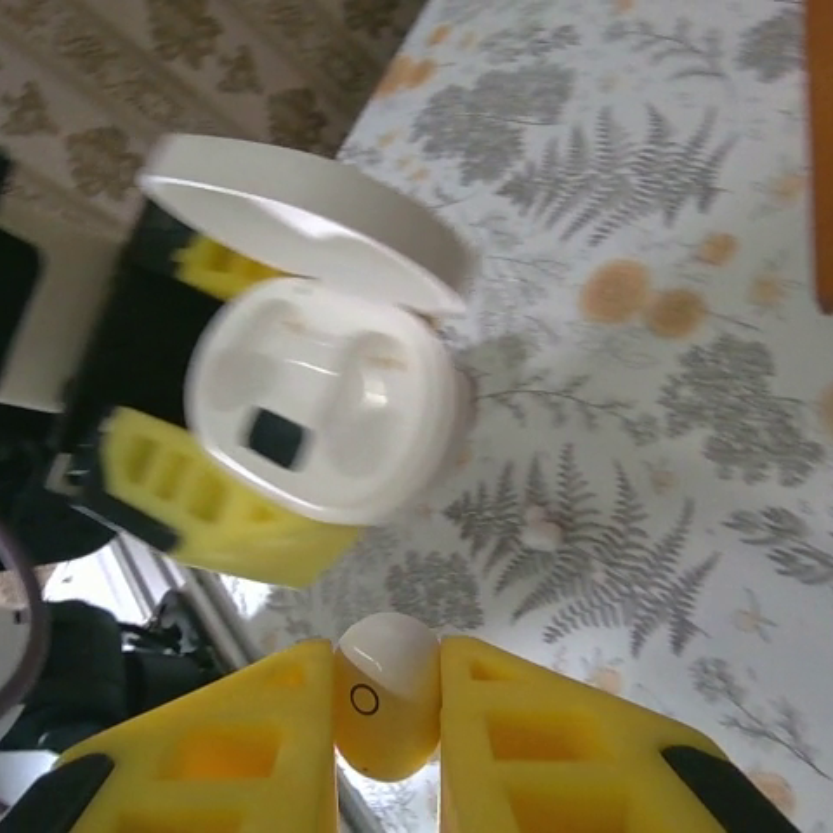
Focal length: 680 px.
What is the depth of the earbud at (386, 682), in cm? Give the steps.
Actual span ~ 2.1 cm
Endpoints: (386, 613), (386, 780)
Apparent span = 780 - 613 = 167 px
Distance = focal length * actual span / apparent span = 680 * 2.1 / 167 = 8.6 cm
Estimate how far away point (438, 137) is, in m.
0.550
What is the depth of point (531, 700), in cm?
7.2
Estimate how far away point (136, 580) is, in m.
0.628
